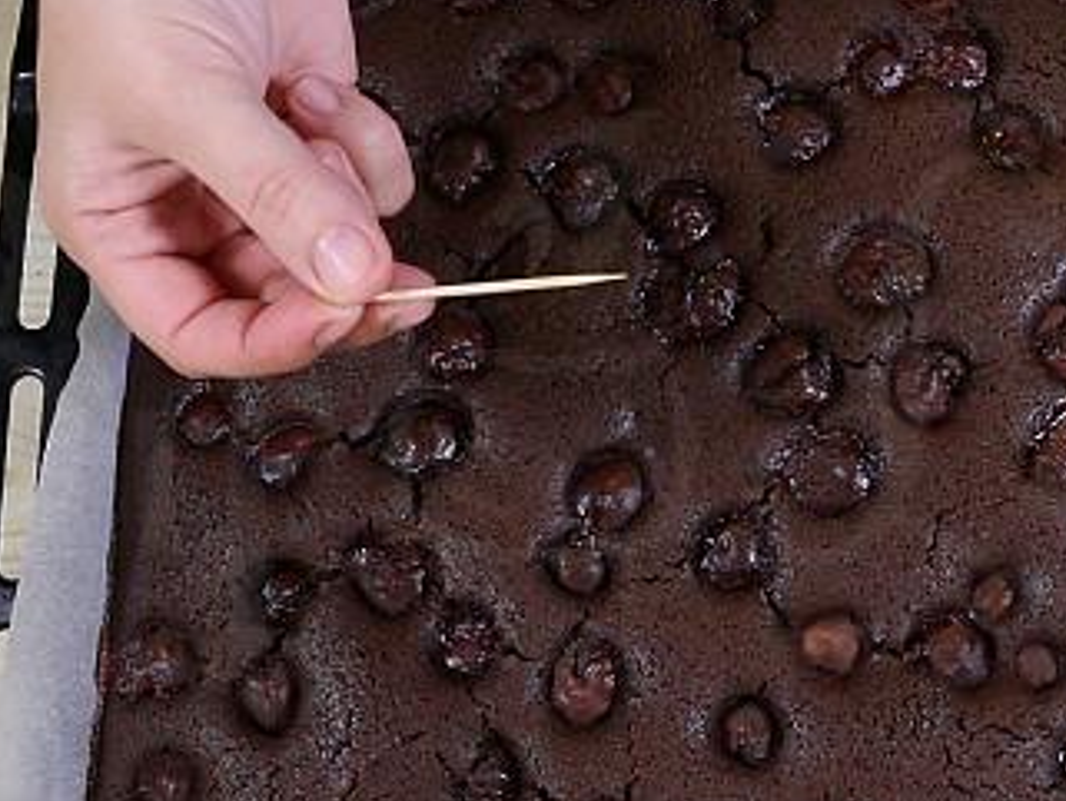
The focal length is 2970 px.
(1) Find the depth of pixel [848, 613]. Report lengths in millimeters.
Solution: Around 716mm.
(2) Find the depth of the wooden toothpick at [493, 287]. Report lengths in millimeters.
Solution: Around 656mm.
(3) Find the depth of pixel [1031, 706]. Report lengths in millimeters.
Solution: Around 711mm.
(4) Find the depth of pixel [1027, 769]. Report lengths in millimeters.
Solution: Around 711mm.
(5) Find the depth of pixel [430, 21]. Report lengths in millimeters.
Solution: Around 776mm.
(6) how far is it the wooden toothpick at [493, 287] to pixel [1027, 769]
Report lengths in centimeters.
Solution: Around 17.7cm.
